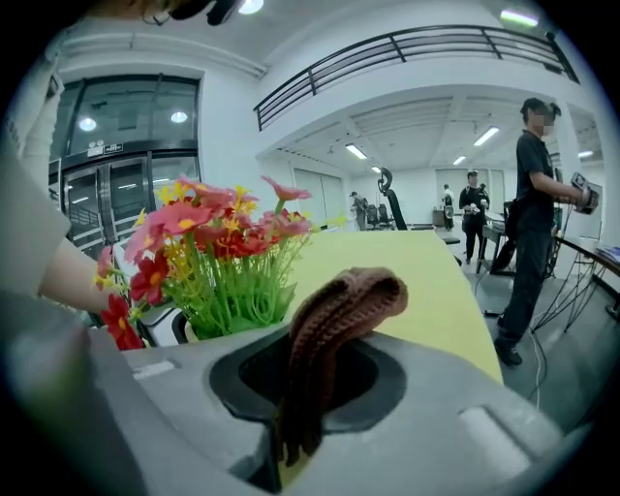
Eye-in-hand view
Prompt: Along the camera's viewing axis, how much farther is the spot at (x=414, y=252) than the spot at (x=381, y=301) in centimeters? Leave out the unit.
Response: 36.0

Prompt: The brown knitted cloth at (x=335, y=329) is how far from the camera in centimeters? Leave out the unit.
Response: 8.2

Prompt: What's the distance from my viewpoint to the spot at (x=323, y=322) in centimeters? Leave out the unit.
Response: 8.3

